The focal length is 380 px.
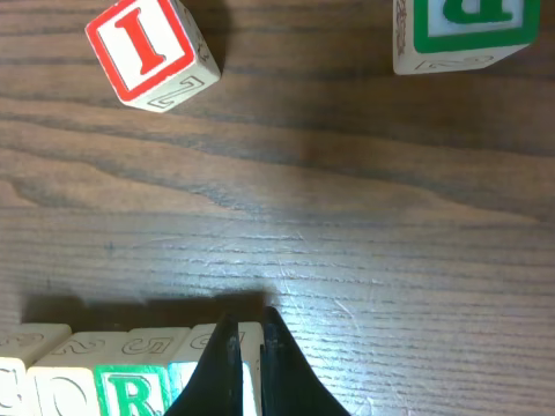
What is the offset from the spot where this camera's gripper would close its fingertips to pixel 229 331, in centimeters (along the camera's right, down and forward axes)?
(-0.1, -0.7, -1.2)

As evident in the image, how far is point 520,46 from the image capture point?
0.107m

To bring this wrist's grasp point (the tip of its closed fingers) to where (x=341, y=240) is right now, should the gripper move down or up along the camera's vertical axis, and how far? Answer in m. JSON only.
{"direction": "up", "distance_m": 0.022}

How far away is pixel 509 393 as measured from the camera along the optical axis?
0.485 feet

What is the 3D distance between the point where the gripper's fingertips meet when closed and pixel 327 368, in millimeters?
74

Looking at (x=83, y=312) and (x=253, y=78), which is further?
(x=83, y=312)

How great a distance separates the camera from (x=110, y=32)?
0.378ft

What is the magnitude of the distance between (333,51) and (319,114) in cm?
2.3

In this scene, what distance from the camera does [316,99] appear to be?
14.1cm

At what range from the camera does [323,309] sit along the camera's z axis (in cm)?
15.1

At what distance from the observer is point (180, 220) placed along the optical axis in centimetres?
15.3

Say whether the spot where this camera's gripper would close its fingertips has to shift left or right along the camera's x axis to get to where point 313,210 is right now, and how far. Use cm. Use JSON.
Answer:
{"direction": "right", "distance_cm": 2.3}

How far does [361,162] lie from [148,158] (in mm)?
84

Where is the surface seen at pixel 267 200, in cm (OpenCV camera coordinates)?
(-0.4, -0.3, 14.8)

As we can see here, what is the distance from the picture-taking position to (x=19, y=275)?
0.165 meters

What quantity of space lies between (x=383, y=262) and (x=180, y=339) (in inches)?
3.36

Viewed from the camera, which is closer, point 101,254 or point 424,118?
point 424,118

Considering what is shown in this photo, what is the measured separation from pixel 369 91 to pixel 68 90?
0.401 feet

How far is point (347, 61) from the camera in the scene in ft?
0.452

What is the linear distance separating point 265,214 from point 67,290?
0.099 metres

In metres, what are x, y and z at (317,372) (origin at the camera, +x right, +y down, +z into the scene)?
(0.016, 0.067, 0.155)

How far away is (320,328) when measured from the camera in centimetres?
15.3

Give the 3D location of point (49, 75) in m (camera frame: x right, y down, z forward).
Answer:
(-0.098, -0.057, 0.150)

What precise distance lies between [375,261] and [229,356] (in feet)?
0.285
